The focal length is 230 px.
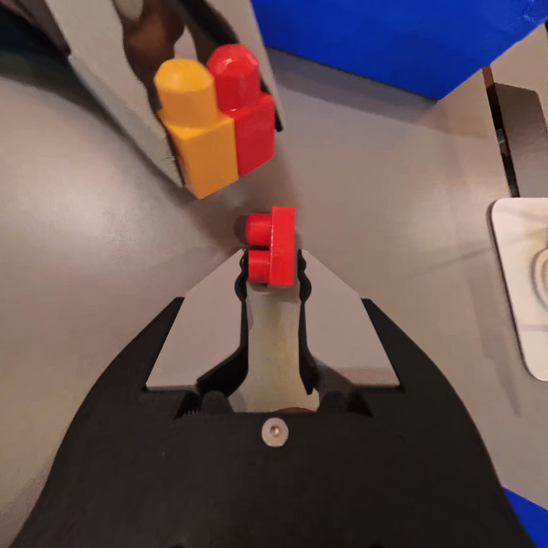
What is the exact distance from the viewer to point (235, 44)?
11.8 cm

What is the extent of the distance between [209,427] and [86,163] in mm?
224

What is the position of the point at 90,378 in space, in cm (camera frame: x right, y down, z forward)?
(-13.0, 7.4, 16.3)

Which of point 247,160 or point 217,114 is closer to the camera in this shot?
point 217,114

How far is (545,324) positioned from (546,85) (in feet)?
1.25

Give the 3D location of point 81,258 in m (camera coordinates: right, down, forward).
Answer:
(-0.144, -0.012, 0.172)

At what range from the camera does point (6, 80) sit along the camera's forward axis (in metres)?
0.18

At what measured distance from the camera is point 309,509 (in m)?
0.04

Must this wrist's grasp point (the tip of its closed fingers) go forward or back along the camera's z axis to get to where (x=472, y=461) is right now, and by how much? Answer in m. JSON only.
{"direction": "back", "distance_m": 0.104}

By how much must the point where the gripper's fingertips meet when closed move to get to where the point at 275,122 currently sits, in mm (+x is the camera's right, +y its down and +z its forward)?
(1, -86, 0)

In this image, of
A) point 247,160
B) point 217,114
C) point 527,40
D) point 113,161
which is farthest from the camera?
point 527,40

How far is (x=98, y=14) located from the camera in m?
0.10

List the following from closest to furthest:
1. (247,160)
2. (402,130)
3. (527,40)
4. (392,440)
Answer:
1. (392,440)
2. (247,160)
3. (402,130)
4. (527,40)

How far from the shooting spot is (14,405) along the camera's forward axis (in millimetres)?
150

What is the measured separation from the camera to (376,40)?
22.7 centimetres

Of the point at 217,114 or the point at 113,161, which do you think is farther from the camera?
the point at 113,161

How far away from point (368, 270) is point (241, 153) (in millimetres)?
164

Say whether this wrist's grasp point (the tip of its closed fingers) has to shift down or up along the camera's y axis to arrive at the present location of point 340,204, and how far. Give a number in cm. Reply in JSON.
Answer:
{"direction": "up", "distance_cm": 5.8}

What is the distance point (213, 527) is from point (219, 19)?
0.20 meters

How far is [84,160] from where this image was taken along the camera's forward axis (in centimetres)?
18.3

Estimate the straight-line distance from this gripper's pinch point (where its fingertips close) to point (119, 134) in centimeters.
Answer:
16.9

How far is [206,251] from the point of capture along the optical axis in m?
0.20

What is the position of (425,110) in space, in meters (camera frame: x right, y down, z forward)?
(0.189, -0.205, 0.288)

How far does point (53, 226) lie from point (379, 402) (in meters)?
0.23

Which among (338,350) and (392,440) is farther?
(338,350)

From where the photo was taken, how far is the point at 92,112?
0.621ft

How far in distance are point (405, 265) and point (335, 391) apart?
0.23 m
